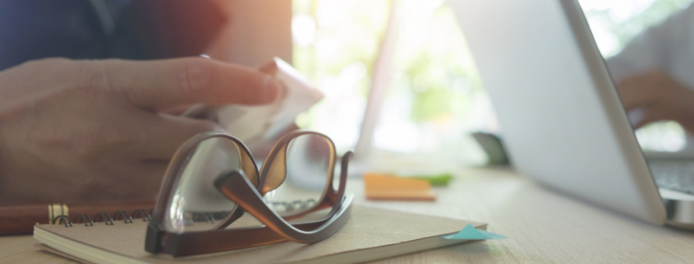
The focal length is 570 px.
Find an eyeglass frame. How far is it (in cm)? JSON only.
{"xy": [248, 204], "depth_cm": 32.5}
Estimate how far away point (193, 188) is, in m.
0.342
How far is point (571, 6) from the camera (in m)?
0.464
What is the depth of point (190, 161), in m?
0.335
